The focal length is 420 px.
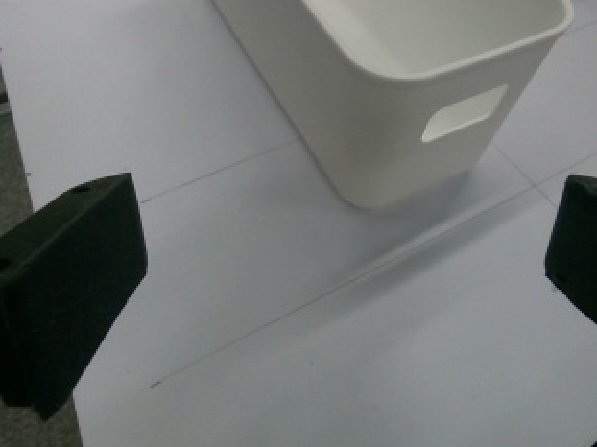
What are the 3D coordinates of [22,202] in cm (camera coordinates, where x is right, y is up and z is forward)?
(-66.9, 5.1, 103.8)

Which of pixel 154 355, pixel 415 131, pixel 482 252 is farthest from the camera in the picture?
pixel 482 252

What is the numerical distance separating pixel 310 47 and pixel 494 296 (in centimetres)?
14.1

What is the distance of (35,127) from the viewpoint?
256 millimetres

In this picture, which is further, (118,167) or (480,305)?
(118,167)

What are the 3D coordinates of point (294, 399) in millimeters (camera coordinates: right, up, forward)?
(-1, -74, 173)

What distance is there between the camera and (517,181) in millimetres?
228

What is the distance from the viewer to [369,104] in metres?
0.150

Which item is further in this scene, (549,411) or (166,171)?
(166,171)

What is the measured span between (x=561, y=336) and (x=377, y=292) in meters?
0.086

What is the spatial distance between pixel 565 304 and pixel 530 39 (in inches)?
4.83

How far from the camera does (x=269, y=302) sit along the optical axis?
196 millimetres

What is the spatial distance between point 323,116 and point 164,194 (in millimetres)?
98

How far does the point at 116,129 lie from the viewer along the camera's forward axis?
25.4 centimetres

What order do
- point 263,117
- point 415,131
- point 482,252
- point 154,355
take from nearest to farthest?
point 415,131 < point 154,355 < point 482,252 < point 263,117

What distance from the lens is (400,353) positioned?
18.2 cm

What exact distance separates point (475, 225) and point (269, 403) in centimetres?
13.5

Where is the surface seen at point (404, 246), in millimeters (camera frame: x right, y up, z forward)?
(54, -12, 209)

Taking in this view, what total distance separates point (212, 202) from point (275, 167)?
4.0cm

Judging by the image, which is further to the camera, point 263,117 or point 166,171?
point 263,117

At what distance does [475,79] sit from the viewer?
14.9 cm

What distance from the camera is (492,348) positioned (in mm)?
182

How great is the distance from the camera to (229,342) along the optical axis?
186 millimetres
